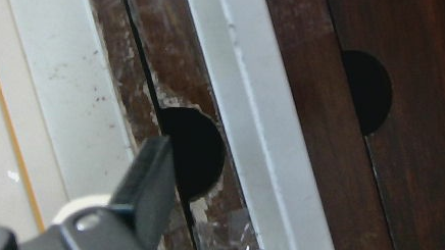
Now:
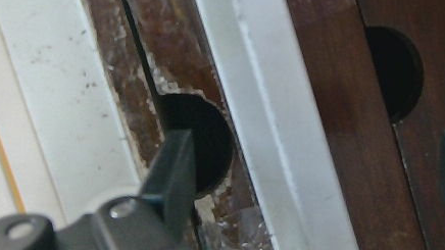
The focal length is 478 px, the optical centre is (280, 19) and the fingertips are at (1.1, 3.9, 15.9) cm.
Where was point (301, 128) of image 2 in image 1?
[285, 137]
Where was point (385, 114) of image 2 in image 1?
[358, 127]
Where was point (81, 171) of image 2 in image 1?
[89, 176]
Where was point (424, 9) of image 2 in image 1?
[392, 36]
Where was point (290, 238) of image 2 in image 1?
[273, 236]
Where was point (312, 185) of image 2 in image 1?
[294, 187]
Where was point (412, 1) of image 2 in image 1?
[382, 29]
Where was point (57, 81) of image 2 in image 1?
[71, 95]
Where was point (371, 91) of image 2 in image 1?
[345, 106]
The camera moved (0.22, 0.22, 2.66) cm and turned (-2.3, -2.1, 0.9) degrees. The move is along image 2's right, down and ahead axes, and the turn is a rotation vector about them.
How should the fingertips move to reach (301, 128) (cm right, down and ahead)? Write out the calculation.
In image 1: (285, 137)
Lens distortion: small
Corrected for the turn = (285, 137) rotated by (2.3, 2.1, -0.9) degrees = (304, 117)
Shift in y = 117 - 128 = -11 px
Pixels from centre = 117 - 19 = 98 px
Depth = (focal length · move down - pixels from centre · move ahead) / shift = (478 · 0.22 - 98 · 2.66) / (-11) = (105.16 - 260.68) / (-11) = -155.52 / (-11) = 14.1 cm
Right of the camera = (x - centre x) · depth / focal length = (301 - 280) · 14.1 / 478 = 0.6 cm
Down from the camera = (y - centre y) · depth / focal length = (128 - 19) · 14.1 / 478 = 3.2 cm
Offset = (right, down, depth) - fingertips = (0.6, 3.2, 14.1) - (1.1, 3.9, 15.9) = (-0.5, -0.7, -1.8) cm
Between the fingers? yes
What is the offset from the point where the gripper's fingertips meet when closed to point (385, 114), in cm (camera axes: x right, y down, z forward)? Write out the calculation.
In image 1: (358, 127)
Lens distortion: small
Corrected for the turn = (358, 127) rotated by (2.3, 2.1, -0.9) degrees = (377, 106)
Shift in x = 377 - 385 = -8 px, too small to triangulate
Depth ≈ 18.4 cm
Right of the camera = (x - centre x) · depth / focal length = (385 - 280) · 18.4 / 478 = 4.0 cm
Down from the camera = (y - centre y) · depth / focal length = (114 - 19) · 18.4 / 478 = 3.7 cm
Offset = (right, down, depth) - fingertips = (4.0, 3.7, 18.4) - (1.1, 3.9, 15.9) = (2.9, -0.2, 2.5) cm
Between the fingers? no
